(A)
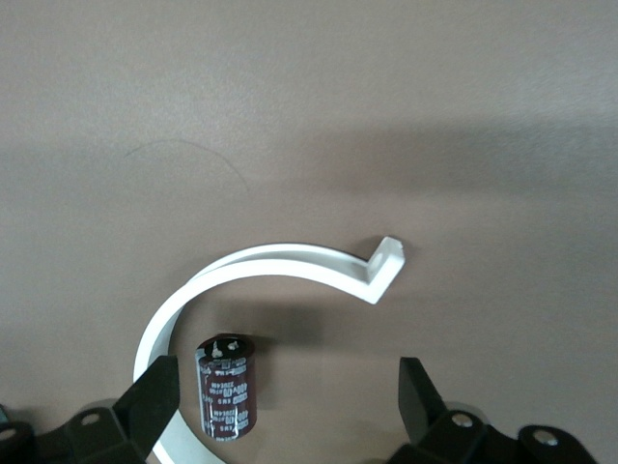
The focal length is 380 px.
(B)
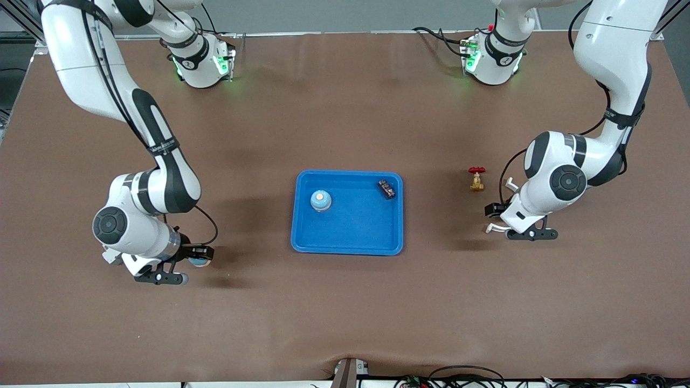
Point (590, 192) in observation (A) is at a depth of 172 mm.
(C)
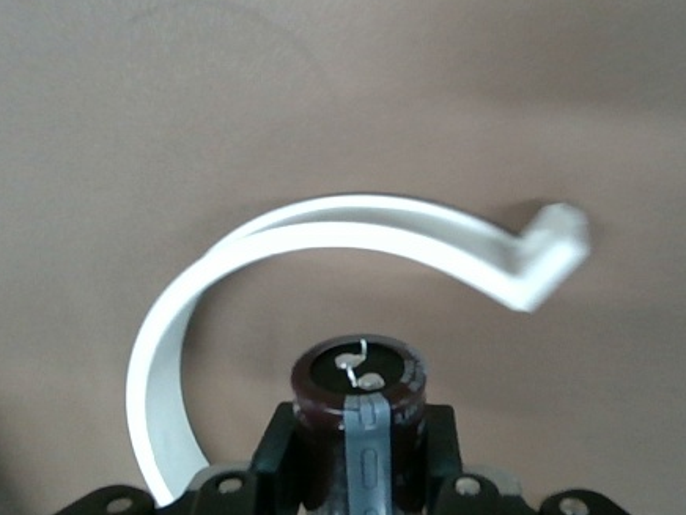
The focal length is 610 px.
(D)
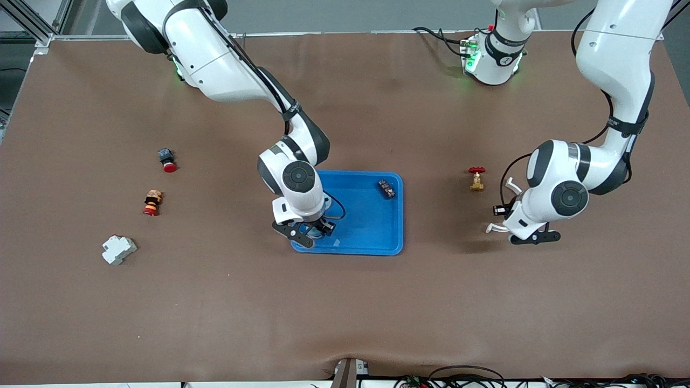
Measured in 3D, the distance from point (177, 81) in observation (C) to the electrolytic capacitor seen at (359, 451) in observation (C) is 123 mm.
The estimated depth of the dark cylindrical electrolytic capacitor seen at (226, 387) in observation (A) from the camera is 184 mm.
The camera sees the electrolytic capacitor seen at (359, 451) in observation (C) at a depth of 127 mm.
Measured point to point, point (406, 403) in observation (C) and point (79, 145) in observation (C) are 141 mm apart.
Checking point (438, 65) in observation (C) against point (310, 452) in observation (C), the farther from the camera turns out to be point (438, 65) in observation (C).
